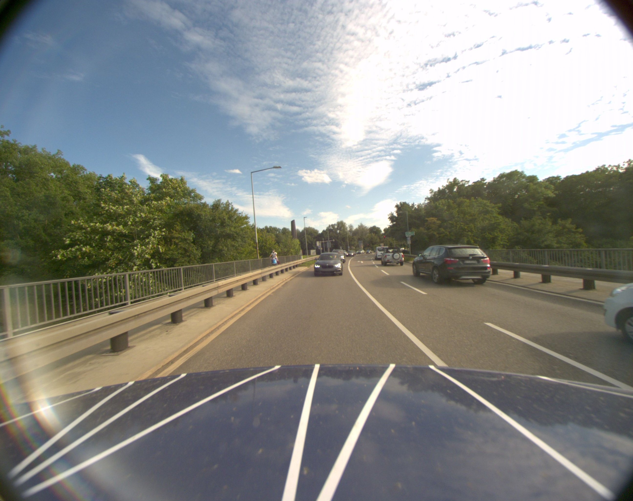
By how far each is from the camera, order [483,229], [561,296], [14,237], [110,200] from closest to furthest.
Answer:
[561,296] < [110,200] < [14,237] < [483,229]

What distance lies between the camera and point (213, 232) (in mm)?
21255

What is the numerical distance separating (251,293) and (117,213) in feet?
40.2

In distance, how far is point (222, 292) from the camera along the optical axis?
246 inches

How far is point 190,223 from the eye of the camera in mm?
17104

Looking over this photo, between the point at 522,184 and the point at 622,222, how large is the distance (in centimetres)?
1537

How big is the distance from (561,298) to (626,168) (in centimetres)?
6095

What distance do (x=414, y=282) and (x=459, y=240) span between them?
2557cm

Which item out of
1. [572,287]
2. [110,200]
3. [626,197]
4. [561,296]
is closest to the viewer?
[561,296]

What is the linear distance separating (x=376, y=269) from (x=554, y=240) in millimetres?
32115

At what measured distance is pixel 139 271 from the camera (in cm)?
1581

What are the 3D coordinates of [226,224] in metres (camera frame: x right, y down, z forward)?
(-7.34, -2.30, 17.87)

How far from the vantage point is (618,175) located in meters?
40.9

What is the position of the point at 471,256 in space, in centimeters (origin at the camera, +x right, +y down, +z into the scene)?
(615, 16, 891)

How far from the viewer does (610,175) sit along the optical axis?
4127 cm

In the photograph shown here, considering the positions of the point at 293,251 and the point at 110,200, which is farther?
the point at 293,251

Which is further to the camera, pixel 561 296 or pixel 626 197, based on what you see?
pixel 626 197

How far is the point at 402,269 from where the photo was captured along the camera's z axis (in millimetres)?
17663

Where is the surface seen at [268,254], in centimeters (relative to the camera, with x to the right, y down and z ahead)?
(-733, 17, 3267)

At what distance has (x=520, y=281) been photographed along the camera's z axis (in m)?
9.27

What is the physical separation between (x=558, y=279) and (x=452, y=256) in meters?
3.05

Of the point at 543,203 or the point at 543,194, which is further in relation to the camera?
the point at 543,203

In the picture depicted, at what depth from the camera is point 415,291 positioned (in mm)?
8481
